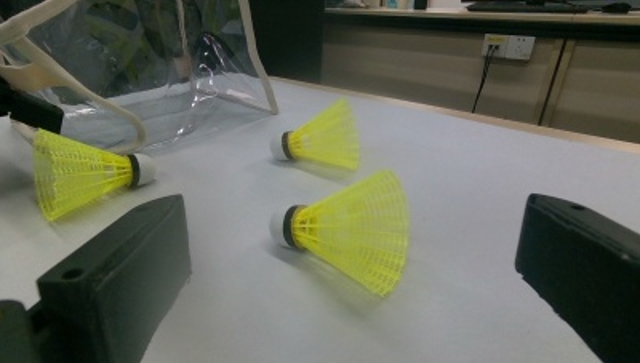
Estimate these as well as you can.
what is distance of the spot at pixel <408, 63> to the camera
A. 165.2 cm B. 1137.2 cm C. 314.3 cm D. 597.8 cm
A
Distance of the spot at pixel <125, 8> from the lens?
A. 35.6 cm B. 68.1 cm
A
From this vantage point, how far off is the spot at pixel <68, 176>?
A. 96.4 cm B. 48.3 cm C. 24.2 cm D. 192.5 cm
C
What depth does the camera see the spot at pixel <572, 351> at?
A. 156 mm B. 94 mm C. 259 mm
A
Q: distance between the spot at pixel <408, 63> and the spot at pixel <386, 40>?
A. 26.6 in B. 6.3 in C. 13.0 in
B
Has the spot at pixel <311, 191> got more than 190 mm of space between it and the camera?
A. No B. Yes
B
